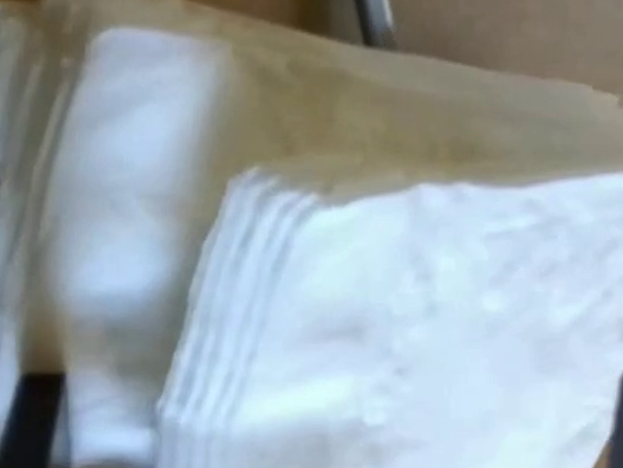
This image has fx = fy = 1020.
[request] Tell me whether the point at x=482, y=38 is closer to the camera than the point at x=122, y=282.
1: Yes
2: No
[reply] 2
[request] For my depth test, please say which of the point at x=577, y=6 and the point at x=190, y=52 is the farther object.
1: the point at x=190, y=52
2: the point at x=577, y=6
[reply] 2
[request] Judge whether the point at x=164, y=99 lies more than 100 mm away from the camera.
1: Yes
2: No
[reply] 1
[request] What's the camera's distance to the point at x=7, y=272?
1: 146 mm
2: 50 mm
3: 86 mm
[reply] 1
